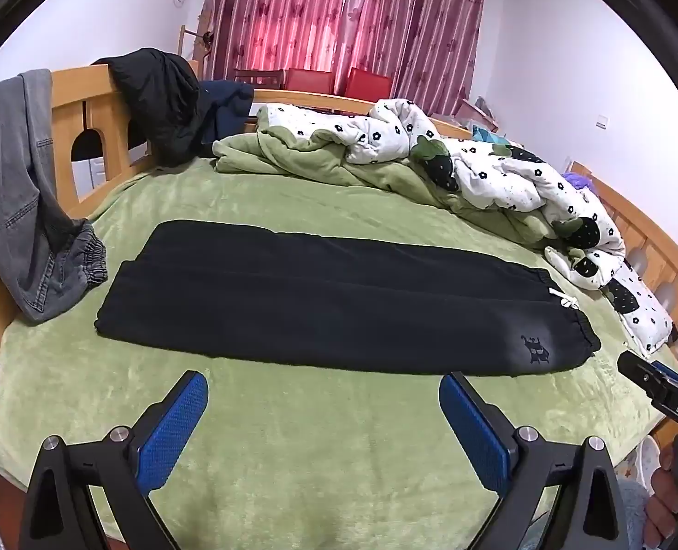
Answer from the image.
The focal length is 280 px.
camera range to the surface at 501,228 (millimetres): 819
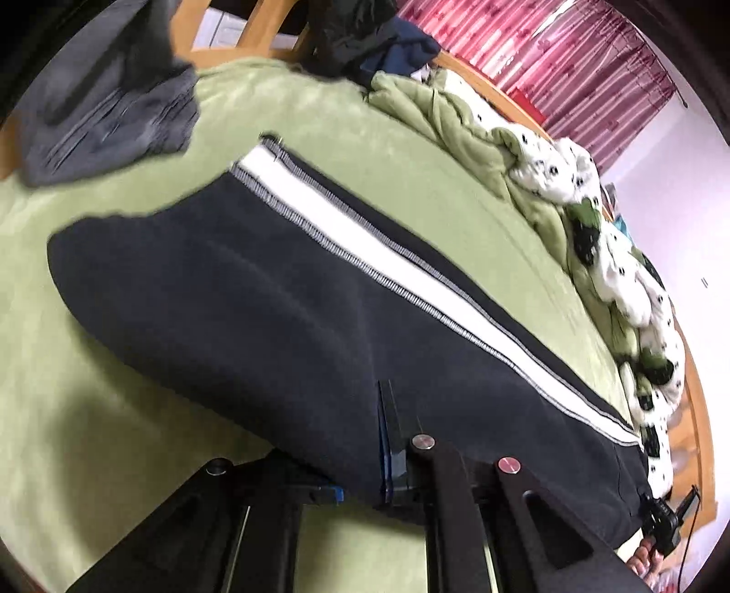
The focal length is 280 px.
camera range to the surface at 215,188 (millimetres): 172
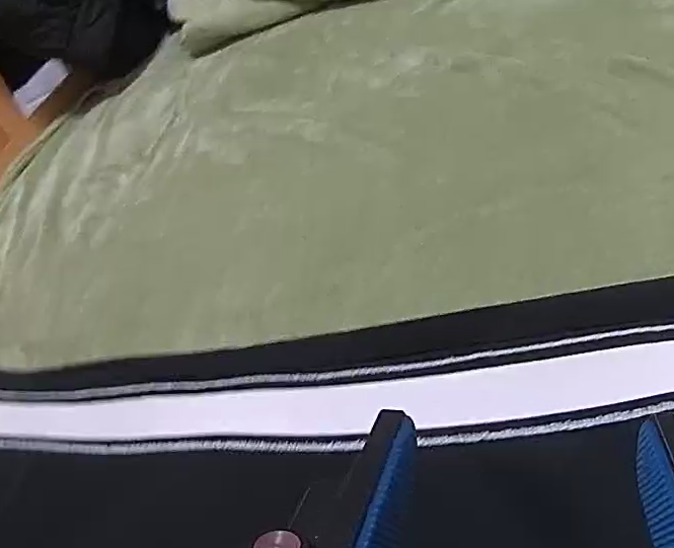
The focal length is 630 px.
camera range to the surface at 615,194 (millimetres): 340
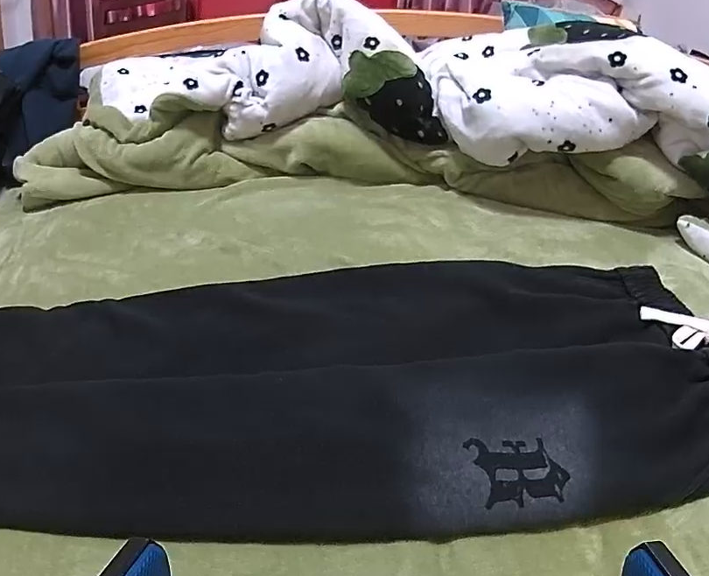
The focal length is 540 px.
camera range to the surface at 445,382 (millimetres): 398
